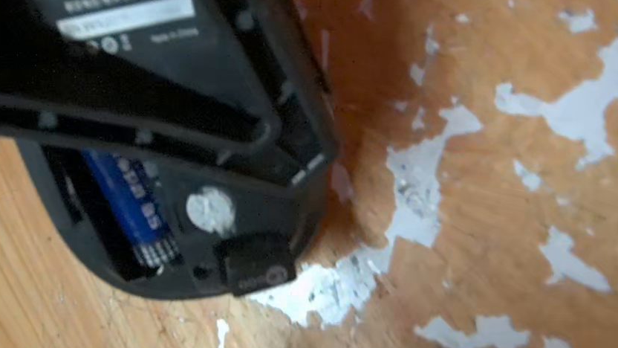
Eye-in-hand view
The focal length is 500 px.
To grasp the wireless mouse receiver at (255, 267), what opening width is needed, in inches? Something like 0.5 in.
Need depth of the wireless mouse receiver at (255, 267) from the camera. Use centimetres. Estimated at 10.4 cm.
